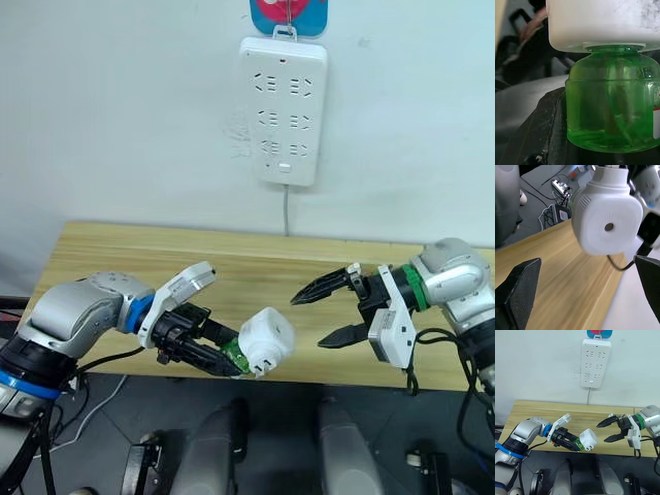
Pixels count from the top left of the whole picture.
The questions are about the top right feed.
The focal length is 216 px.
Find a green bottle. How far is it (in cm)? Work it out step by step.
Pixel: (613, 107)
Opposite edges: (616, 44), (616, 152)
Apparent size = 152 - 44 = 108 px
True size: about 3.8 cm
Distance = focal length * true size / apparent size = 216 * 3.8 / 108 = 7.6 cm
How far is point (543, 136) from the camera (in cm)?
6.3
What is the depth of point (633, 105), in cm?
7.5
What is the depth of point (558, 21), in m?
0.067
